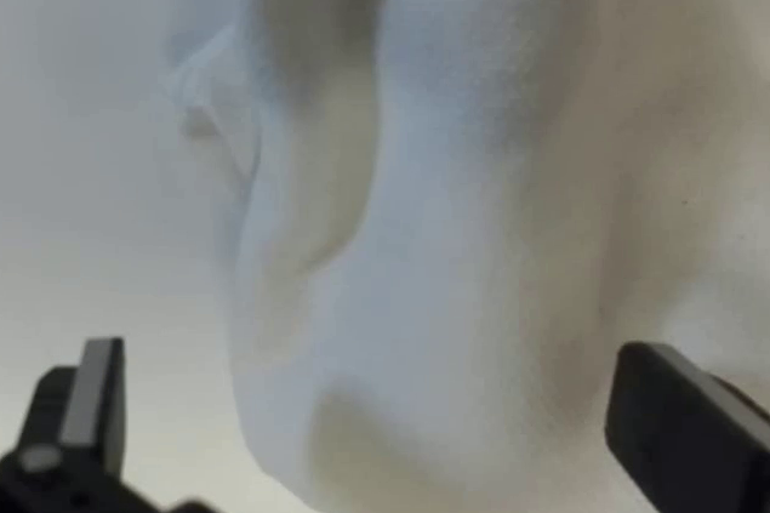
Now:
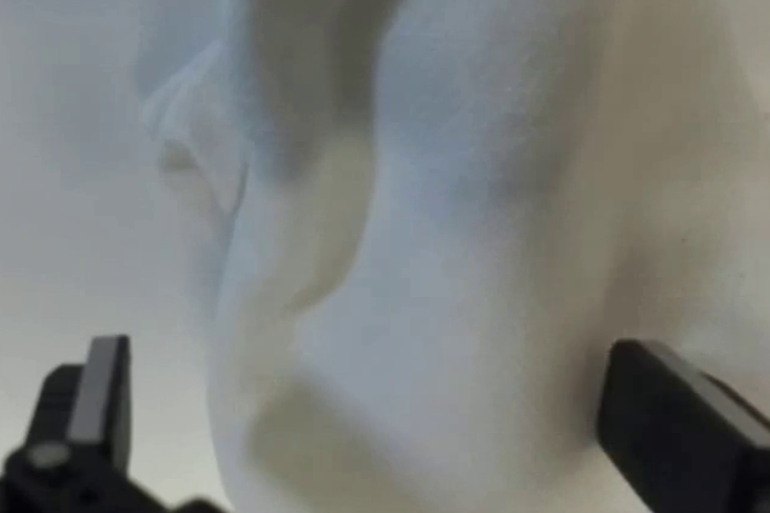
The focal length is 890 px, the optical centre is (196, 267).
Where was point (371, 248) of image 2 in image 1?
[377, 208]
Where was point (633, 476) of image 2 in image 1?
on the gripper
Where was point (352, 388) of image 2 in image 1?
[359, 341]
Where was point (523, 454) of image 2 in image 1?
[521, 402]
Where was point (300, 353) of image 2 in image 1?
[311, 308]
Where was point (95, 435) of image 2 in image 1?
on the gripper
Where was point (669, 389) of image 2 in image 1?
on the gripper
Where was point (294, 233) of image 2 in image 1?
[305, 194]
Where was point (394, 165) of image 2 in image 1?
[398, 129]
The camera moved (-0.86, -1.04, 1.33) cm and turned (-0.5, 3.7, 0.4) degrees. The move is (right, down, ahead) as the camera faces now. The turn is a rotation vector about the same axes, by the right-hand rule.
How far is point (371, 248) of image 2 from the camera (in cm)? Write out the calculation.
Same point in image 1: (377, 208)
Lens distortion: small
Without the rotation = (377, 208) rotated by (0.5, -3.7, -0.4) degrees = (317, 200)
Disparity in x = 317 - 371 = -54 px
Pixels from centre = 317 - 196 = 121 px
Depth = (focal length * move right - pixels from centre * move ahead) / disparity = (890 * (-0.86) - 121 * 1.33) / (-54) = (-765.4 - 160.93) / (-54) = -926.33 / (-54) = 17.2 cm
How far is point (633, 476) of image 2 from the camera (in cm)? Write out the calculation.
Same point in image 1: it moves with the camera, so can't triangulate
Estimated depth ≈ 15.3 cm
